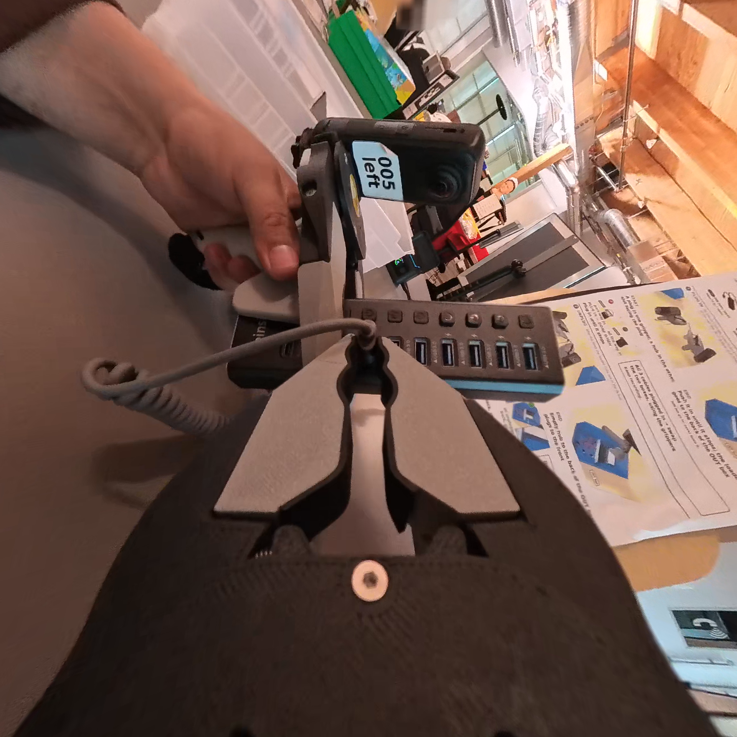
how far away is the surface at (504, 356) from the camera in this shot 15.4 cm
Which is the more distant of the surface at (723, 227) and the surface at (78, 256)? the surface at (723, 227)
i need the depth for the surface at (650, 100) 384.5 cm
Along the viewing direction, how far away is the surface at (676, 694)? 4.2 cm
Distance of the surface at (13, 442) from the lens? 12.8 cm
